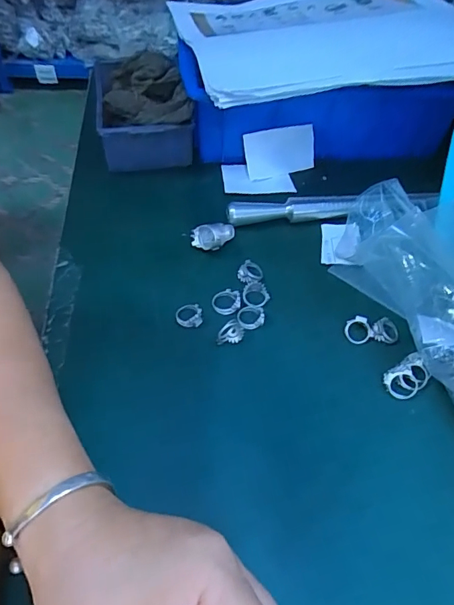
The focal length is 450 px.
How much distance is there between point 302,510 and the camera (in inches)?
11.18

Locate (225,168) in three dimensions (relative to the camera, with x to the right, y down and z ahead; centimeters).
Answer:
(-0.2, -14.1, 47.2)

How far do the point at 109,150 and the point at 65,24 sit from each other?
6.144ft

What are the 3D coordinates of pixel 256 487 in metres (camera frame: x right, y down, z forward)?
(0.019, 0.121, 0.291)

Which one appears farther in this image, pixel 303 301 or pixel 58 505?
pixel 303 301

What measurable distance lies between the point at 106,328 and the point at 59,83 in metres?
1.992

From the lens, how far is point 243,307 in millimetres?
369

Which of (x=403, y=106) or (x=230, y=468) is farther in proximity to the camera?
(x=403, y=106)

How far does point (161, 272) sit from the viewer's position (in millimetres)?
392

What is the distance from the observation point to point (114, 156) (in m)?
0.458

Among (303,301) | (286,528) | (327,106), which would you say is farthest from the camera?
(327,106)

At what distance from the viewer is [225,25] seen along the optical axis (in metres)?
0.462

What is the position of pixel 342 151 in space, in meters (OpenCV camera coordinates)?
(0.128, -0.167, 0.495)

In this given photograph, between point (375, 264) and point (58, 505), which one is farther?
point (375, 264)

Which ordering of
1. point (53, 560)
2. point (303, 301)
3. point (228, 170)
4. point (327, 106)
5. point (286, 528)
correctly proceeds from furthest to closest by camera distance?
1. point (228, 170)
2. point (327, 106)
3. point (303, 301)
4. point (286, 528)
5. point (53, 560)

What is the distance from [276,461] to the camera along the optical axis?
0.985ft

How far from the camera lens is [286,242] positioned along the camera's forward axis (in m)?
0.421

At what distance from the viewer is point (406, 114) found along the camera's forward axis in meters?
0.449

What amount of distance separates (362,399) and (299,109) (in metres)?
0.275

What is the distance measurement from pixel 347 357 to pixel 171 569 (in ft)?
0.723

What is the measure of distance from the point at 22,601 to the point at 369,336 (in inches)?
11.22

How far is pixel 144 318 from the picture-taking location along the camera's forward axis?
0.362 meters

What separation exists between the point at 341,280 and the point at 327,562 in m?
0.219
